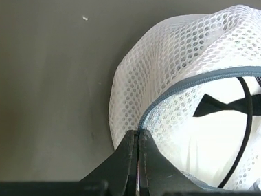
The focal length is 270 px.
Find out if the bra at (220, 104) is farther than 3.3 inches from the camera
Yes.
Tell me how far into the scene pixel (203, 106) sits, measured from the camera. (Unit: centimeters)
19.7 centimeters.
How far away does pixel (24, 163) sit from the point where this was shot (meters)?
0.194 meters.
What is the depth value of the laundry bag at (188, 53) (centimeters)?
14.9 centimeters.
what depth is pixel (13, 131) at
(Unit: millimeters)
191 millimeters.
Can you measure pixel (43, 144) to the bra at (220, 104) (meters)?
0.136 meters.
